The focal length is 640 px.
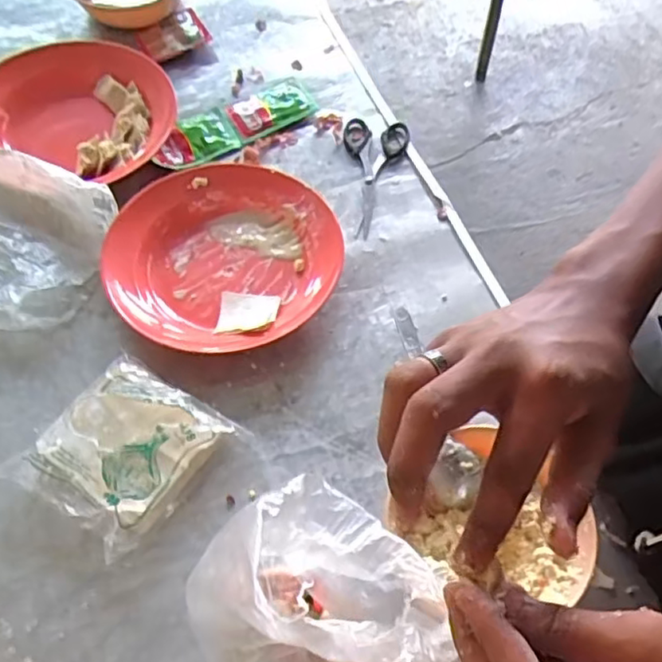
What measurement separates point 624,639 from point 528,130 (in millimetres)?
1690

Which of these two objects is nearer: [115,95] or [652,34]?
[115,95]

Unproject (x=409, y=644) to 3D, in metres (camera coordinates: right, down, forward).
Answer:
(0.032, 0.126, 0.249)

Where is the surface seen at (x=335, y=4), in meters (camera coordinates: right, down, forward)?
(0.016, -0.940, 1.897)

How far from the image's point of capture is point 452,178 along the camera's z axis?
5.457ft

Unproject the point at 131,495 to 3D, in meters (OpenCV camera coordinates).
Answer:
(-0.141, 0.117, 0.450)

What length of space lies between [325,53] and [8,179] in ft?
1.236

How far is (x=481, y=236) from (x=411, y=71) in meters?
0.583

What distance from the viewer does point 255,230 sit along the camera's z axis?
0.635 meters

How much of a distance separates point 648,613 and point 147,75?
0.687 m

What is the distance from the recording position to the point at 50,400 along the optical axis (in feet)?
1.760

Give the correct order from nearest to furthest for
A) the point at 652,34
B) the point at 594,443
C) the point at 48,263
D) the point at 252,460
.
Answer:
the point at 594,443 → the point at 252,460 → the point at 48,263 → the point at 652,34

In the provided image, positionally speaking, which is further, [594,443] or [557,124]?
[557,124]

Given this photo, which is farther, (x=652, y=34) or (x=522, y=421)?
(x=652, y=34)

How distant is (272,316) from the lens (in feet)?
1.863

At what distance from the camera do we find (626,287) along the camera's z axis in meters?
0.312

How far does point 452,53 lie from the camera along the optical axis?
1.842 meters

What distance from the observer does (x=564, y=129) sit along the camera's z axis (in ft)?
5.649

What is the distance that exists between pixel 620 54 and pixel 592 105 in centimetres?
24.1

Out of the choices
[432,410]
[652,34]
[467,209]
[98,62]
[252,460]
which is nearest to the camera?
[432,410]

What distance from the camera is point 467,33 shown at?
1.852 m

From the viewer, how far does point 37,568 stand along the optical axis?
46.2cm

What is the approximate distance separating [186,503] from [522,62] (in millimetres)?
1740
